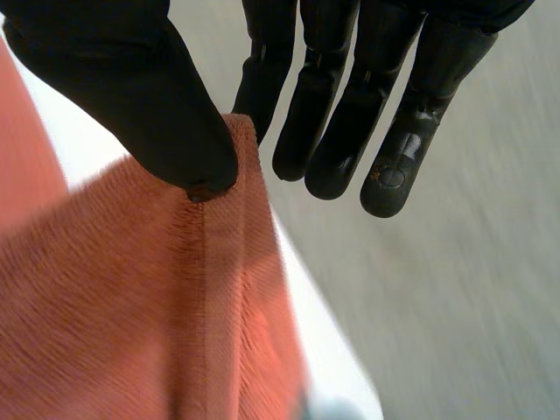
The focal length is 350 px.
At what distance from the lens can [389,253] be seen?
1.920 feet

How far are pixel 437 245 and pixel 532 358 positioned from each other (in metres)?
0.21

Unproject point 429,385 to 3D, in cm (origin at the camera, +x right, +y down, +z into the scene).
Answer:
(25.4, 29.8, 57.1)

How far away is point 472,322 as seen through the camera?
543 millimetres

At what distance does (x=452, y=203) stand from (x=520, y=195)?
0.09 metres

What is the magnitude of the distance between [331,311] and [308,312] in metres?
0.09

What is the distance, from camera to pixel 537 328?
510 mm

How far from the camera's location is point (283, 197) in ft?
2.14

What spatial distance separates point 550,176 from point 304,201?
377 mm

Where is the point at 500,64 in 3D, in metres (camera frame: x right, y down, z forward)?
(0.337, -0.215, 0.513)

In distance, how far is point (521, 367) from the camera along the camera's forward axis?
0.52 metres

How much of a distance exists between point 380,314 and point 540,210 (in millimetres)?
292

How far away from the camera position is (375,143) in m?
0.59

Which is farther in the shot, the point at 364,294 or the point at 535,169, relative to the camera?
the point at 364,294

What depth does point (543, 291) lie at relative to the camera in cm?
50.5

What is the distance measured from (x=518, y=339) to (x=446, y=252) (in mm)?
164

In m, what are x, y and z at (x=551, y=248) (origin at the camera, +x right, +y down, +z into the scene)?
(0.402, 0.060, 0.500)

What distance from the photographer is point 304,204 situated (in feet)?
2.09

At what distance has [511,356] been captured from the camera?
52.4cm
